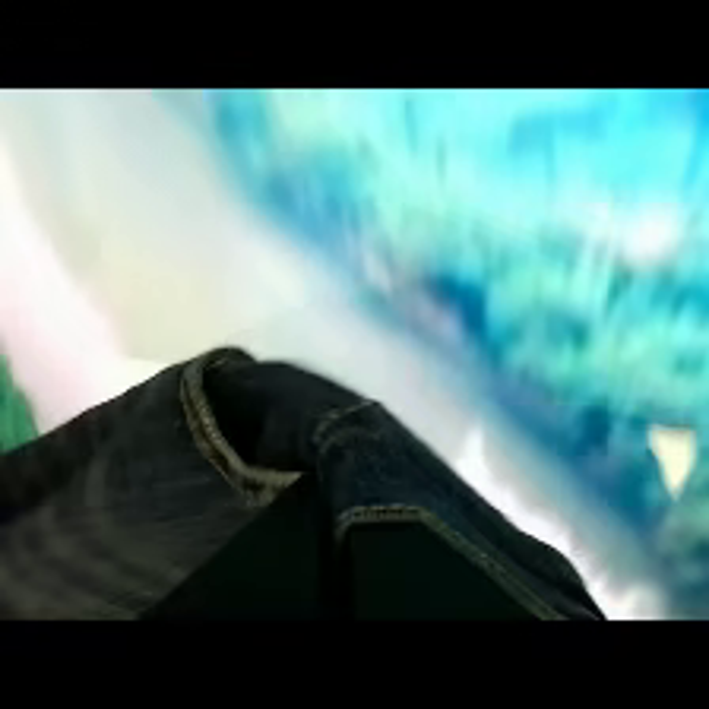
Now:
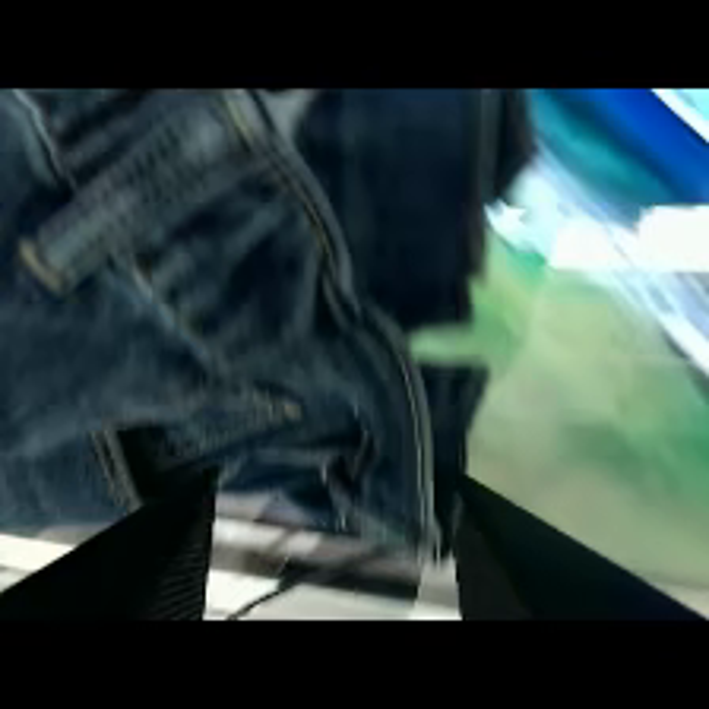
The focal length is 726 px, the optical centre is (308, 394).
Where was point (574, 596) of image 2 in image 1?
on the gripper
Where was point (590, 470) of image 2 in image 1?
out of view
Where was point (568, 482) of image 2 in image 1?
out of view
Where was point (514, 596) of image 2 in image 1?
on the gripper
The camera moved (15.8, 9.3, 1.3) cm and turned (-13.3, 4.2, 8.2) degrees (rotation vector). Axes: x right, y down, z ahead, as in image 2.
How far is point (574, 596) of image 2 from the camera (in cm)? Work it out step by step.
In image 1: it moves with the camera, so can't triangulate
Depth by eye: about 10.6 cm
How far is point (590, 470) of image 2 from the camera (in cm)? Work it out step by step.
In image 1: out of view, so can't triangulate
Depth by eye: about 27.8 cm
